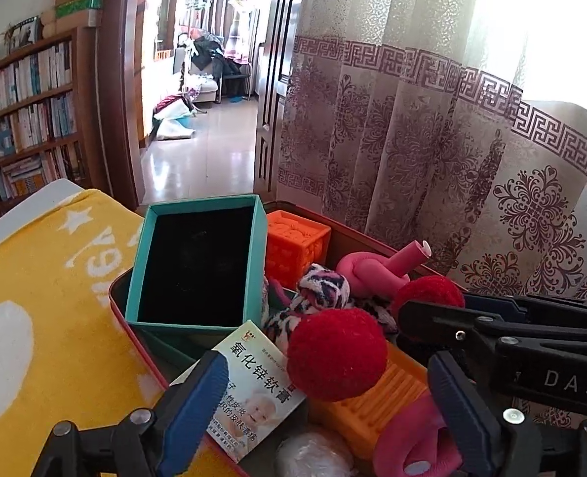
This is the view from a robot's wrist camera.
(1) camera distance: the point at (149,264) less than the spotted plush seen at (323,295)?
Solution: No
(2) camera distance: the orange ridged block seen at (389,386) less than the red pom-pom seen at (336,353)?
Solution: No
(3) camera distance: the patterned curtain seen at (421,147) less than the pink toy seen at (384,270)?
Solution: No
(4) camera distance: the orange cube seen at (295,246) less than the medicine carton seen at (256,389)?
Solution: No
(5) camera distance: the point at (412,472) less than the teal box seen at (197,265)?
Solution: Yes
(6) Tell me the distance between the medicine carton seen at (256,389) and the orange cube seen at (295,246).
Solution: Estimated: 11.4 centimetres.
